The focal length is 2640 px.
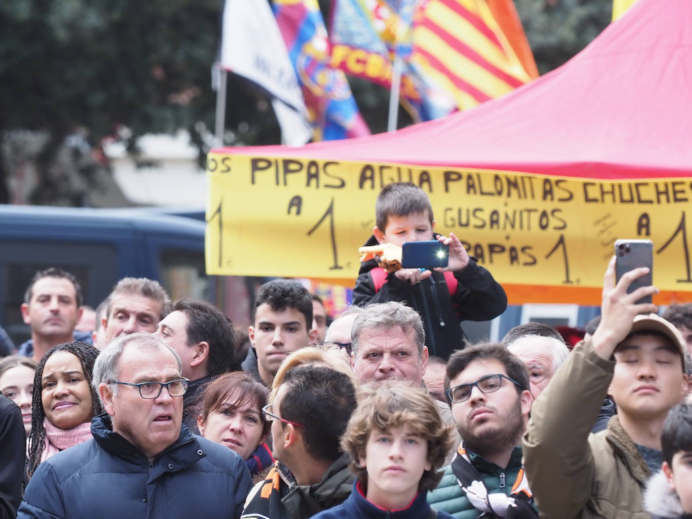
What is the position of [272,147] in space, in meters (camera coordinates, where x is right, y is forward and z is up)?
(-0.35, 12.68, 0.54)

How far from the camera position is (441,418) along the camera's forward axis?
7.33 metres

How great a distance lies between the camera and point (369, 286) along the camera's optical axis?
1084 centimetres

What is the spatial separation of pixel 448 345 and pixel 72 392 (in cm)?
166

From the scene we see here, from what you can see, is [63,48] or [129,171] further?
[129,171]

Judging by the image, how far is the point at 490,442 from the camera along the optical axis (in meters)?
8.26

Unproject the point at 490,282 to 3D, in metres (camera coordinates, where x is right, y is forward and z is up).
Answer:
(0.57, 10.38, -0.09)

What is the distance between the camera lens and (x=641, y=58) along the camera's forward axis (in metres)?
13.2

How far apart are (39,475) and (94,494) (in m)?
0.21

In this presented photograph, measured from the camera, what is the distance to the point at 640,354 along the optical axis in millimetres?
7699

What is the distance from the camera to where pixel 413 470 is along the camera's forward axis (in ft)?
23.2

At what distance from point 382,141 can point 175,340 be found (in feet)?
6.73

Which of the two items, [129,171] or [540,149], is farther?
[129,171]

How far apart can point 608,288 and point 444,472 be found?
1.19 m

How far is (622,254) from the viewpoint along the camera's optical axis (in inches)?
282

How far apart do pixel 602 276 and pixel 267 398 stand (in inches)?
98.2

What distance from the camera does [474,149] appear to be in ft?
40.8

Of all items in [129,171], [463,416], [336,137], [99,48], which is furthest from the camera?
[129,171]

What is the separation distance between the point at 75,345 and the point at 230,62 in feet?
47.1

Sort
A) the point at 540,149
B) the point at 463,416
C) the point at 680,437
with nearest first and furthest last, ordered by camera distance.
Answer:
the point at 680,437 < the point at 463,416 < the point at 540,149

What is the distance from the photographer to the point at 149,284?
12.9m

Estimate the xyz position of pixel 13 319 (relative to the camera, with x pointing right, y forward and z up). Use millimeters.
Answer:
(-2732, 21792, -491)
